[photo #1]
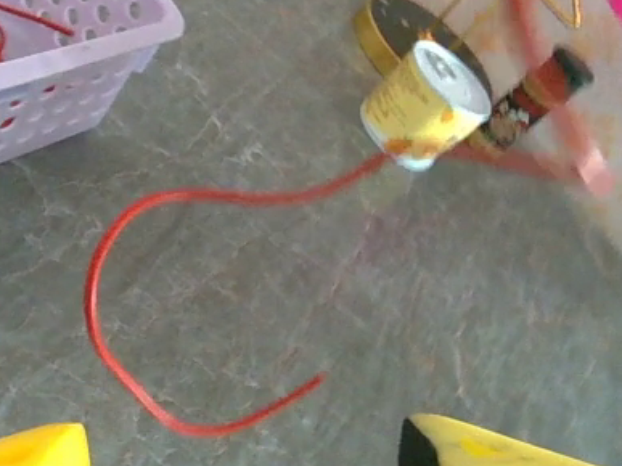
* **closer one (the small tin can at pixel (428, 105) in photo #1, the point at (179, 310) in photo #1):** the point at (179, 310) in photo #1
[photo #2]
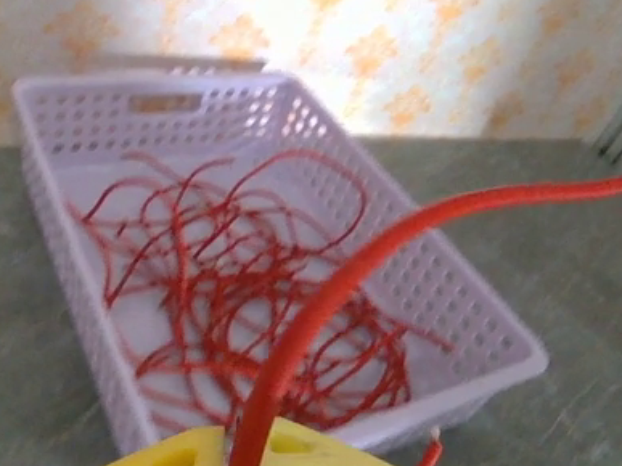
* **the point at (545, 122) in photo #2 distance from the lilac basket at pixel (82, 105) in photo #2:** 58.8cm
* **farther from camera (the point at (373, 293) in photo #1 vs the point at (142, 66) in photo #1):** the point at (373, 293) in photo #1
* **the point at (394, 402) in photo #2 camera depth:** 44.2cm
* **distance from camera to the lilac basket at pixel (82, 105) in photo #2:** 47.9cm
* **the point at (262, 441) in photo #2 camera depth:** 7.0cm
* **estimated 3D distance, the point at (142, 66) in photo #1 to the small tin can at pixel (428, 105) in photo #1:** 22.9cm
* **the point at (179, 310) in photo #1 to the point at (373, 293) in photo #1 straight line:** 13.6cm
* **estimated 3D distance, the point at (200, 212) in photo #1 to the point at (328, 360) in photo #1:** 10.4cm
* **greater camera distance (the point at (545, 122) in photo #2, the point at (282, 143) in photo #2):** the point at (545, 122) in photo #2
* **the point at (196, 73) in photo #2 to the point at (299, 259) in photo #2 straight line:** 20.1cm
